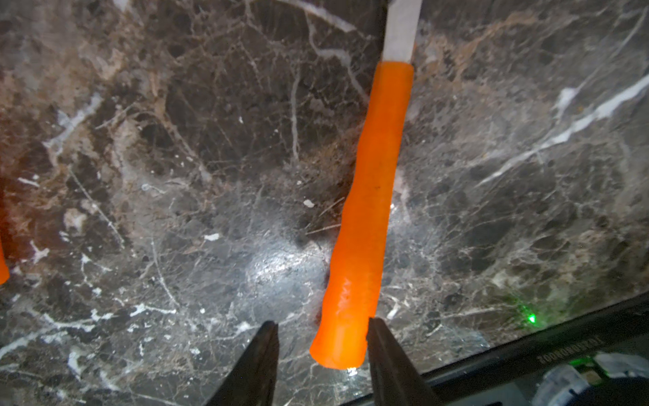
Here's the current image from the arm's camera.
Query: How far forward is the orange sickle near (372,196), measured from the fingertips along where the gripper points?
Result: It's 2.8 cm.
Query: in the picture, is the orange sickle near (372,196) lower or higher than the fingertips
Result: The orange sickle near (372,196) is higher in the picture.
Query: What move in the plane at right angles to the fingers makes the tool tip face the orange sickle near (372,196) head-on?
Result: 2.1 cm right and 4.5 cm up to line up with the orange sickle near (372,196).
